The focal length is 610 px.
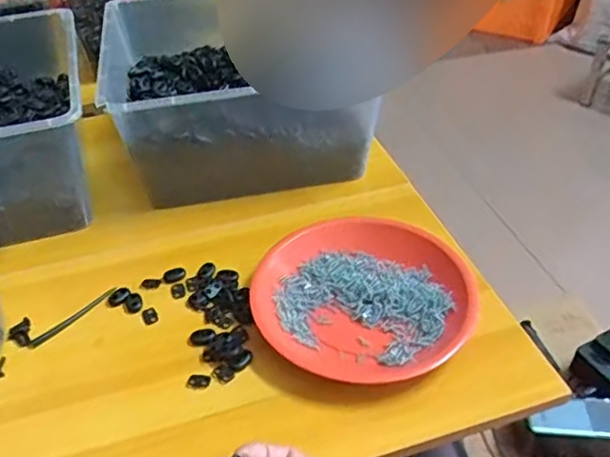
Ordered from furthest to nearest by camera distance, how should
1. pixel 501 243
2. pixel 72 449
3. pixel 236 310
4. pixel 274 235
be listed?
pixel 501 243
pixel 274 235
pixel 236 310
pixel 72 449

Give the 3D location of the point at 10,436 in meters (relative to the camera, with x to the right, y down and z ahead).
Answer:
(-0.230, 0.163, 0.476)

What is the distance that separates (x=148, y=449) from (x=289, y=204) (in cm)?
31.3

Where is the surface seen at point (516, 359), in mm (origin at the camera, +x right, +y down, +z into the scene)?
(174, 108, 500)

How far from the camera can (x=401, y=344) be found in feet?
1.690

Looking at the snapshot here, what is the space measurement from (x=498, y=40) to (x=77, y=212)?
6.552 ft

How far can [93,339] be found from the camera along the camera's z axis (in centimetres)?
54.3

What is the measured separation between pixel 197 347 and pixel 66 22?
0.484 m

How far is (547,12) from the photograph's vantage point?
88.82 inches

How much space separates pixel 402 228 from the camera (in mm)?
592

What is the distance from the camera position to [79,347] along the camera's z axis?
21.14 inches

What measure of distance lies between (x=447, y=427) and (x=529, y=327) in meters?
0.401

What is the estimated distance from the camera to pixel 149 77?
0.765m

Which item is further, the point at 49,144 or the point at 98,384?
the point at 49,144

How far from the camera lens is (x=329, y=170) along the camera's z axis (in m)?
0.682

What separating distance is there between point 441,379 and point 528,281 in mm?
924

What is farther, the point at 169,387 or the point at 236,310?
the point at 236,310

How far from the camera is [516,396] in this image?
48.1 cm

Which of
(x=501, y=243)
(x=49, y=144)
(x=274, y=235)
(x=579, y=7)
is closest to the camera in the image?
(x=49, y=144)

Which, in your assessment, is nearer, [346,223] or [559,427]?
[346,223]

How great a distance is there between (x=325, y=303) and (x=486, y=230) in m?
0.996

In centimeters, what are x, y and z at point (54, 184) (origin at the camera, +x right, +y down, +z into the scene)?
(-26.3, -4.7, 63.8)

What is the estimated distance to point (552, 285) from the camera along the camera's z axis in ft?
4.184
